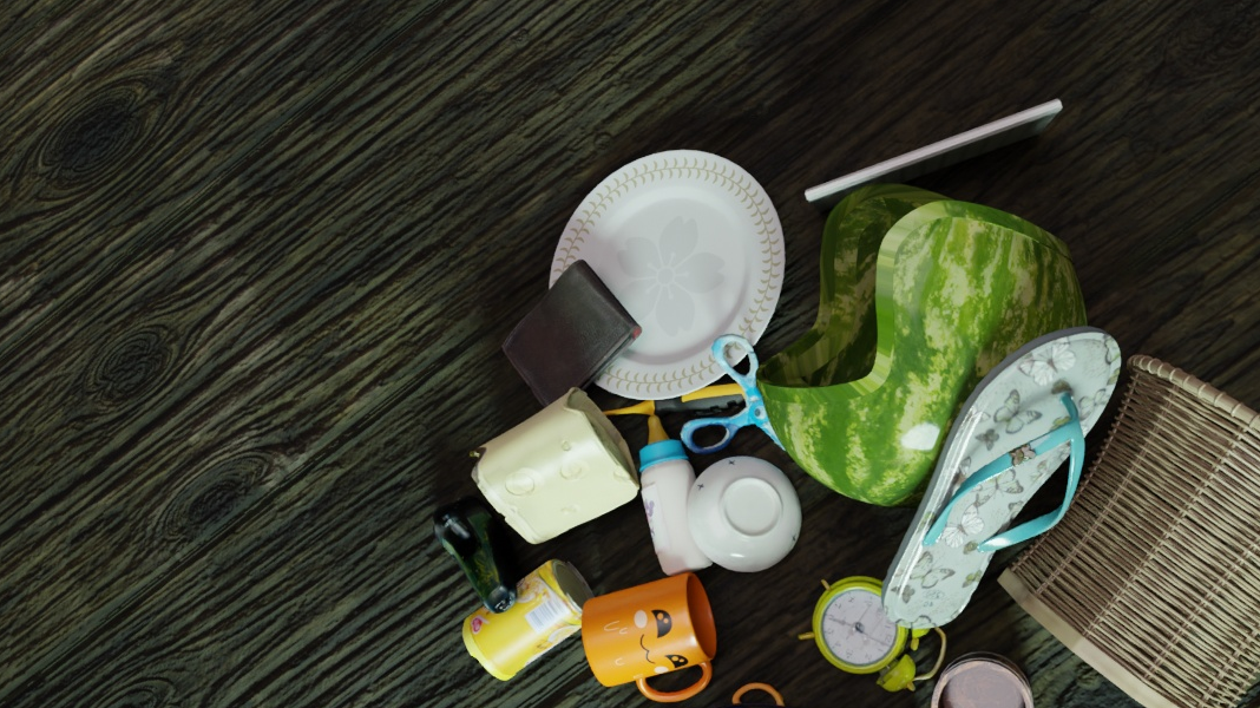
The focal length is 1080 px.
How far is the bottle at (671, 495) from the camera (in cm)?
97.1
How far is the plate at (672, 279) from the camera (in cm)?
101.6
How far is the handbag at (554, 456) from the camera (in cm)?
96.6
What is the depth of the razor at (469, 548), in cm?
97.6
